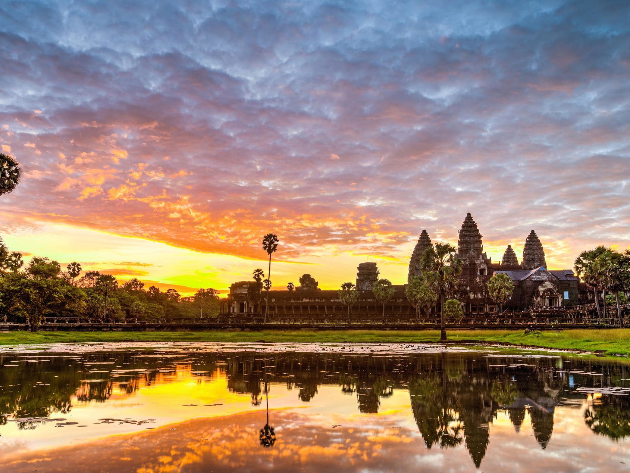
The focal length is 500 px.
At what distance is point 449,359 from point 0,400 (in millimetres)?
19112

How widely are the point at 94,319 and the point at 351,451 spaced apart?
68.5m

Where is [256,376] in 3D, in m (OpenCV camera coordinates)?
(-2.01, 4.82, 17.24)

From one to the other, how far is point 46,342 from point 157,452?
1521 inches

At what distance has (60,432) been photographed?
9.03 m

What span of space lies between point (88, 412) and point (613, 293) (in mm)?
81840

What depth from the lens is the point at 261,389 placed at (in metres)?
14.1

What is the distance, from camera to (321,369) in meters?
19.6

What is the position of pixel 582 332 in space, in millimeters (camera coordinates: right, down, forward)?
(26415, 9464, 48167)

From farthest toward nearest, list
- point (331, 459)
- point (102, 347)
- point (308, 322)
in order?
point (308, 322), point (102, 347), point (331, 459)

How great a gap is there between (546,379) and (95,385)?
14.3 metres

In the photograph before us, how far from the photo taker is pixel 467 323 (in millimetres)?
62186

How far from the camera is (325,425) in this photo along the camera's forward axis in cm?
973

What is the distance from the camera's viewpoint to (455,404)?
11786mm

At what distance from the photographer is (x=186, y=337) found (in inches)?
1976

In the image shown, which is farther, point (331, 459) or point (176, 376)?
point (176, 376)

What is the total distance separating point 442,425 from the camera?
9.69 metres

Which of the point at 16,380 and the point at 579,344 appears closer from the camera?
the point at 16,380

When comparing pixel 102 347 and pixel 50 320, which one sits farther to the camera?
pixel 50 320

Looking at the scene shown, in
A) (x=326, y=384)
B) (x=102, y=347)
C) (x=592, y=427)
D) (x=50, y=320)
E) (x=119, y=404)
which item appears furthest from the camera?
(x=50, y=320)

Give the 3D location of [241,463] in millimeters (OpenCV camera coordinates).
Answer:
(-1056, 3273, 7205)

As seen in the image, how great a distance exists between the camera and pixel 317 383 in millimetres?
15621

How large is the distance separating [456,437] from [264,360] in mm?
15737
